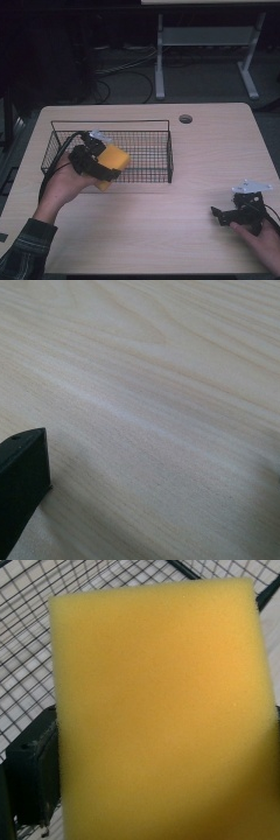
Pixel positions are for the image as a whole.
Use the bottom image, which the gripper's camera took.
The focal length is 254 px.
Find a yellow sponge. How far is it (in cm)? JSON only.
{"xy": [162, 712], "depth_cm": 7.7}
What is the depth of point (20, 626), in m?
0.244
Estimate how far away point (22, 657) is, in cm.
23.6
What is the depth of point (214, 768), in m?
0.076
